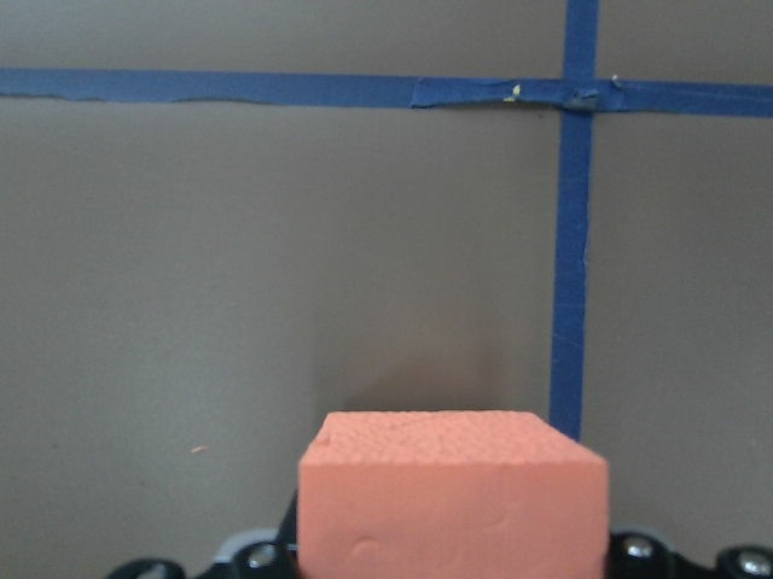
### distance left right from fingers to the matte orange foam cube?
Left: 0.3 inches

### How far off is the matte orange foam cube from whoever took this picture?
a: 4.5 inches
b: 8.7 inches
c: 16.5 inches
a

